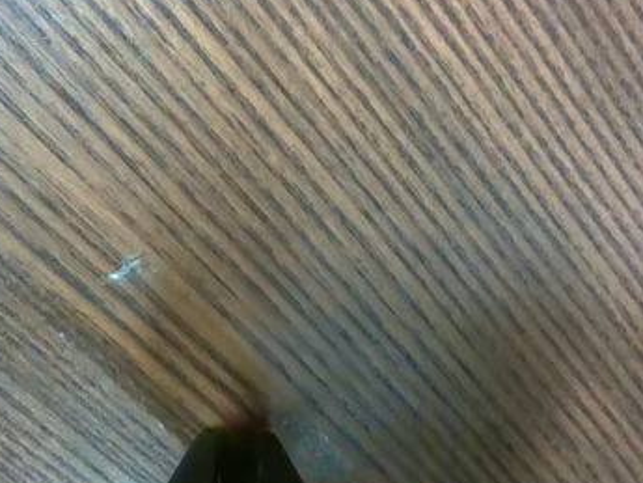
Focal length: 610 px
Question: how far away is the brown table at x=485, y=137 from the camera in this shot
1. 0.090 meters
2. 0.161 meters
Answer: 1

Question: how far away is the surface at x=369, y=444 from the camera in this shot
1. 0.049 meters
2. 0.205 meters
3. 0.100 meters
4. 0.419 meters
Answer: 3

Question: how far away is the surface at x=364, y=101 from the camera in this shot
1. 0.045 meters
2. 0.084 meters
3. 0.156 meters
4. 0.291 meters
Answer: 2

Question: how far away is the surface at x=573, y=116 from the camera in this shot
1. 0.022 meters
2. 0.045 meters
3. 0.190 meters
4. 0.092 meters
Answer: 4

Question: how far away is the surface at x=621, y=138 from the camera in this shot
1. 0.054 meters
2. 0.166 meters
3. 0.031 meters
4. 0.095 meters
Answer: 4

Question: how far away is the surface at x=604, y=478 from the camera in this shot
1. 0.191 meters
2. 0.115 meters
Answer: 2

